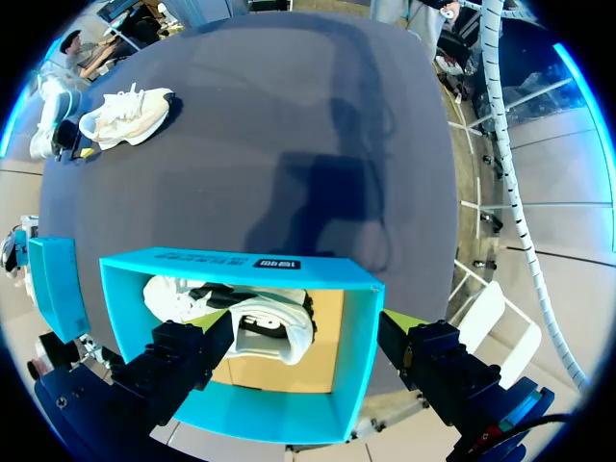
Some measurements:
The 3D distance between the point at (294,338) and the point at (239,264) comes to 0.112 m.
Looking through the camera, the point at (385,362) is about 0.340 m away.
The nearer to the camera, of the point at (294,338) and the point at (235,129), is the point at (294,338).
Seen from the camera, of the point at (239,264) and the point at (434,295) the further one is the point at (434,295).
The estimated distance from the point at (434,295) to the point at (235,129) is 0.493 m.
The camera is separated from the point at (192,117) by 0.303 m.
Measured from the camera, the point at (389,294) is 0.334 m away.
